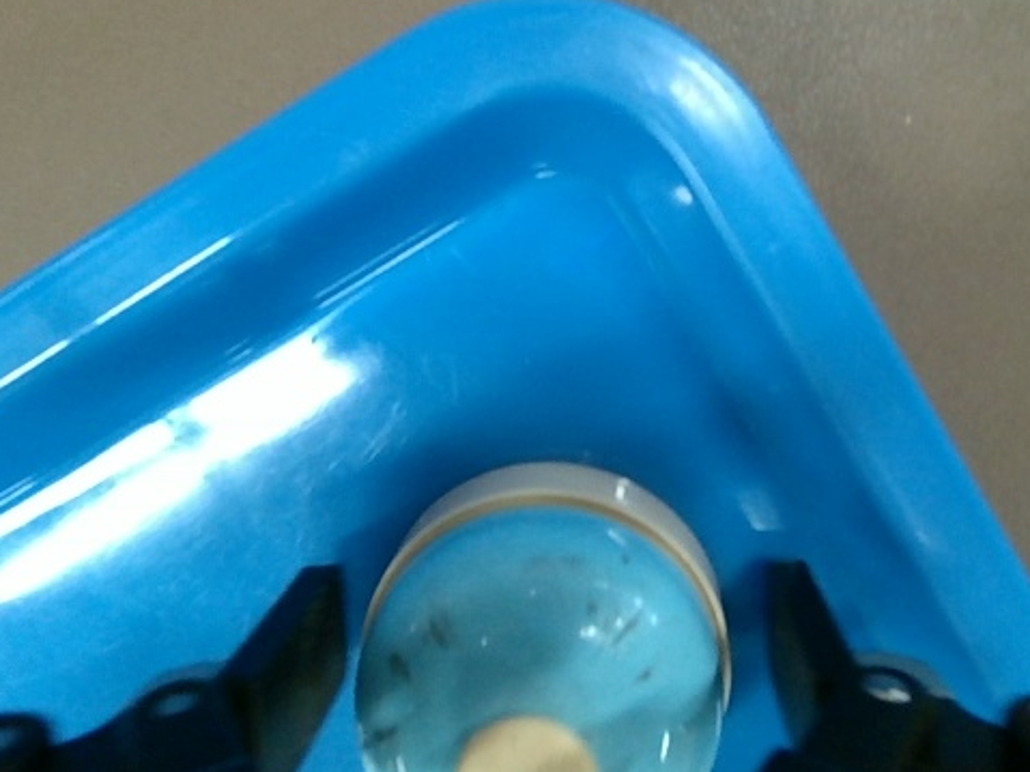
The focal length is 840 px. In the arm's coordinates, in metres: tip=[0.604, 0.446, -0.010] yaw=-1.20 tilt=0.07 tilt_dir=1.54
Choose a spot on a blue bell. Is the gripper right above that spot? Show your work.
Blue bell: pixel (547, 628)
Where the gripper would land: (554, 588)
Error right in the image ≈ 0.005 m
Error up in the image ≈ 0.015 m, ignoring height (the point only appears below the landing spot because of the viewpoint)
Image right, in the arm's axes = (cos(yaw), sin(yaw)) = (cos(-1.20), sin(-1.20)) = (0.362, -0.932)
Image up, in the arm's axes = (-sin(yaw), cos(yaw)) = (0.932, 0.362)
Move = error right × image right + error up × image up = 0.005 × (0.362, -0.932) + 0.015 × (0.932, 0.362) = (0.016, 0.001) m
Goal = tip + move = (0.604, 0.446) + (0.016, 0.001) = (0.620, 0.447) m
Distance to move = √(0.016² + 0.001²) = 0.016 m
Lined up (within 0.02 m)? 0.016 < 0.02, so yes
